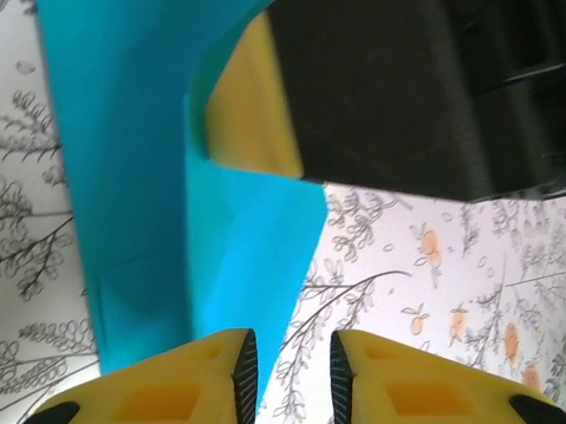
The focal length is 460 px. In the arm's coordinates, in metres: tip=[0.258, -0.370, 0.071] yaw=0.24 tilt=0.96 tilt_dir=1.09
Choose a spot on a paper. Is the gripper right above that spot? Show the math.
Paper: at (129, 134)
Spot straight below the gripper: (165, 331)
Error right in the picture ≈ -0.015 m
Error up in the picture ≈ 0.056 m
Picture right, in the arm's axes = (cos(yaw), sin(yaw)) = (cos(0.24), sin(0.24)) = (0.971, 0.238)
Picture up, in the arm's axes = (-sin(yaw), cos(yaw)) = (-0.238, 0.971)
Move = error right · picture right + error up · picture up = -0.015 · (0.971, 0.238) + 0.056 · (-0.238, 0.971) = (-0.028, 0.051) m
Goal = tip + move = (0.258, -0.370) + (-0.028, 0.051) = (0.230, -0.319) m
Distance to move = √((-0.028)² + 0.051²) = 0.058 m
Lined up (within 0.02 m)? 0.058 ≥ 0.02, so no
